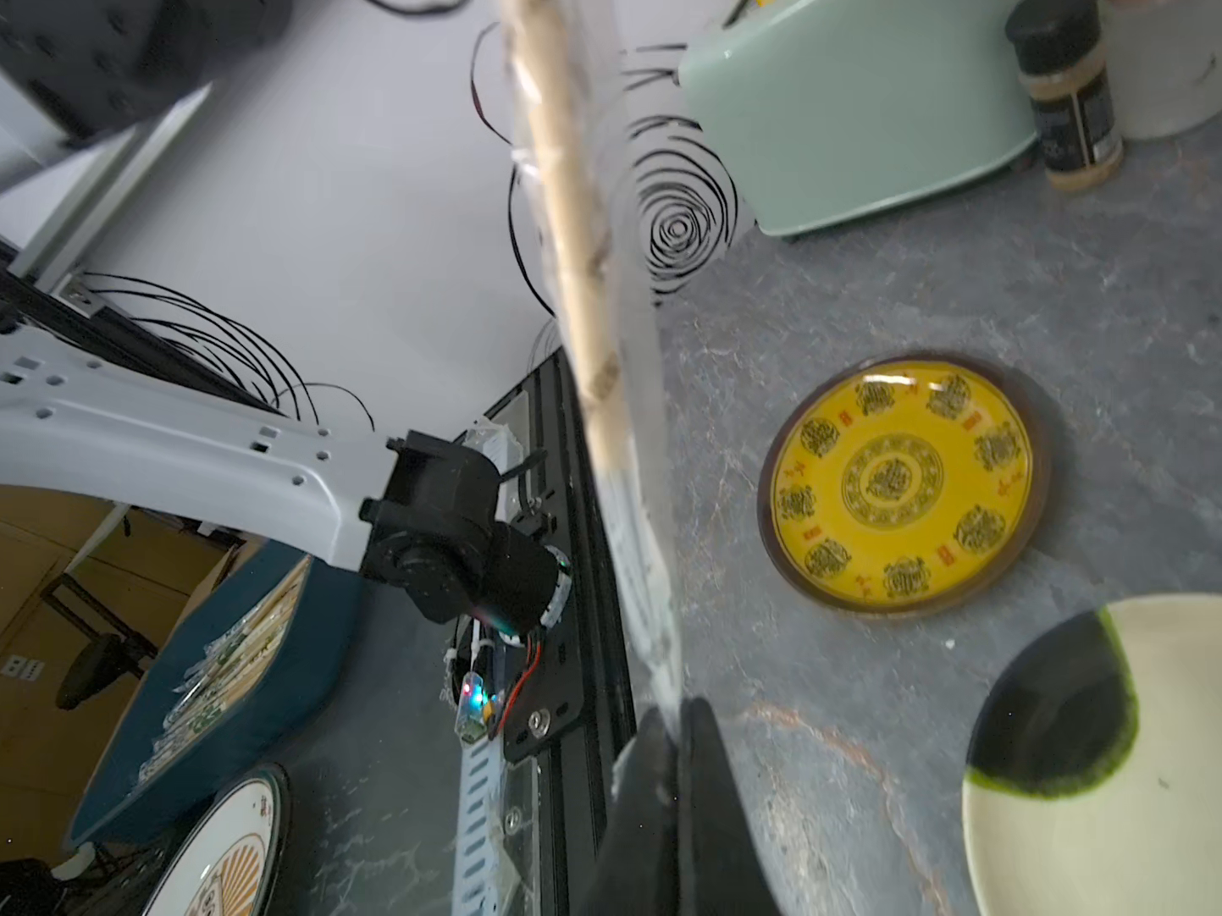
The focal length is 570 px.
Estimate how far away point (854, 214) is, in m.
0.43
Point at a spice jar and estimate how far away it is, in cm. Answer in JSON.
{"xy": [1054, 24], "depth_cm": 28.2}
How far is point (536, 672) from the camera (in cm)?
38.2
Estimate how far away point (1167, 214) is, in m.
0.30
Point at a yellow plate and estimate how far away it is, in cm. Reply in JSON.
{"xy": [907, 469], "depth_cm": 30.8}
